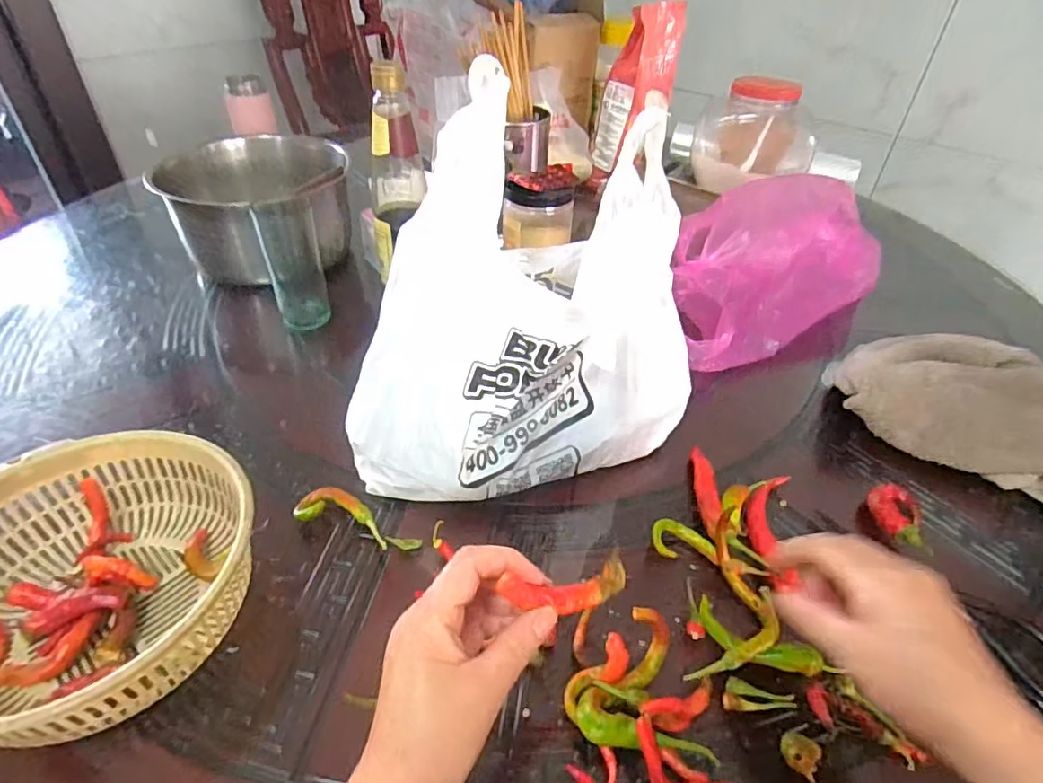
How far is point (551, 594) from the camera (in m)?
0.29
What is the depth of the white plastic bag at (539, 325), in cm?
43.1
